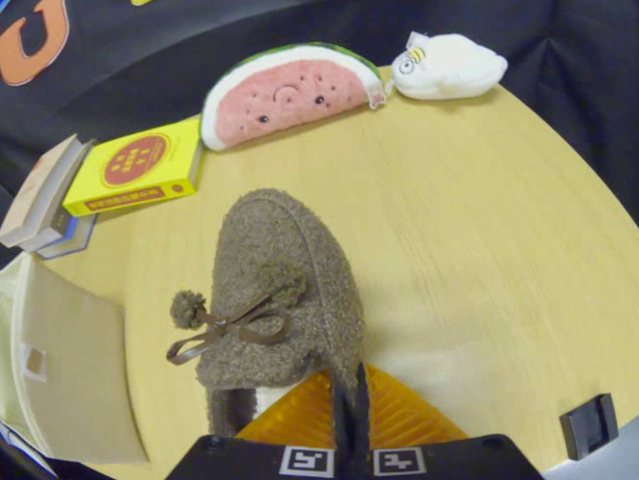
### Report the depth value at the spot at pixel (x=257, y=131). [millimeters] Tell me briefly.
Approximately 463 millimetres.

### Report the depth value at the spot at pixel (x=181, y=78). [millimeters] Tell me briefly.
Approximately 621 millimetres.

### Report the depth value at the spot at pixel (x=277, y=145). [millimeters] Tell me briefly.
Approximately 485 millimetres.

